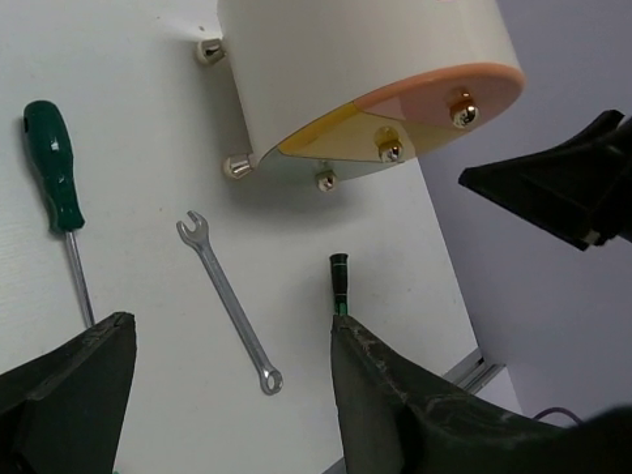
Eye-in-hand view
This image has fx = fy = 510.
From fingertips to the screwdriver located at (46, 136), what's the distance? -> 285 mm.
